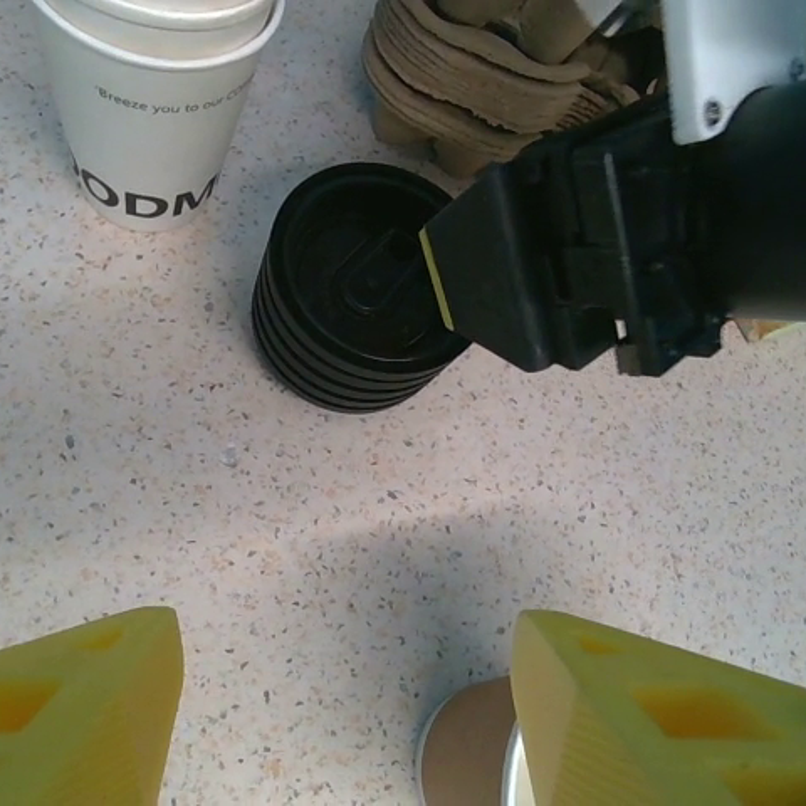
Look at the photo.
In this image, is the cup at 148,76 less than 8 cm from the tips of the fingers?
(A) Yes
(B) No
(B) No
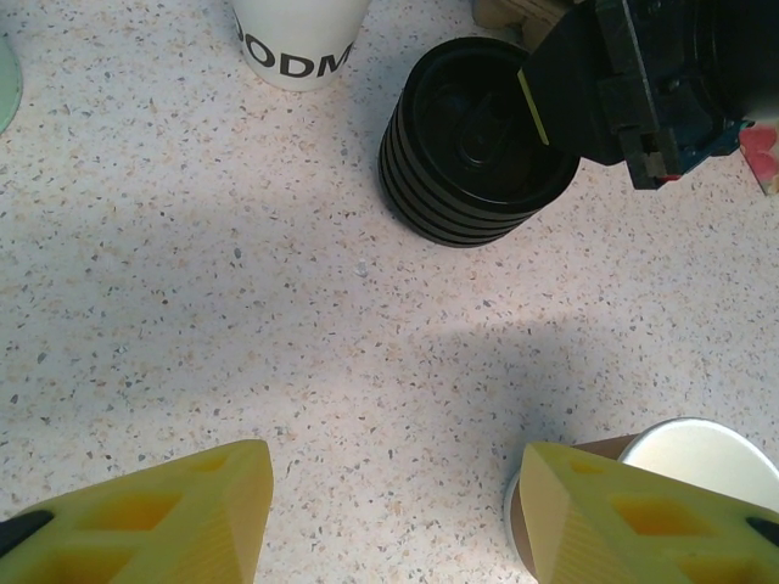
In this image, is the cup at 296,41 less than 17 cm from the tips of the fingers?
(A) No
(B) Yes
(A) No
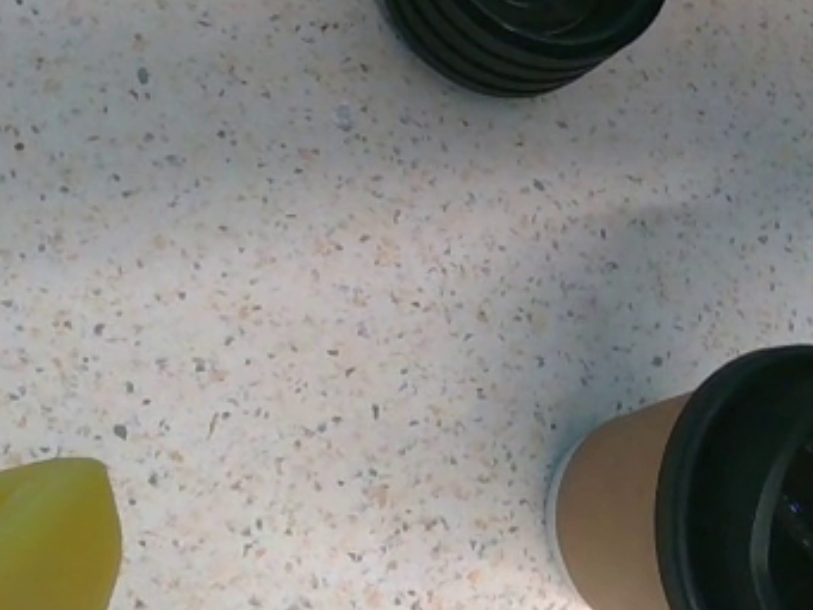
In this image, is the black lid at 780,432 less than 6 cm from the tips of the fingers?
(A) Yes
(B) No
(B) No
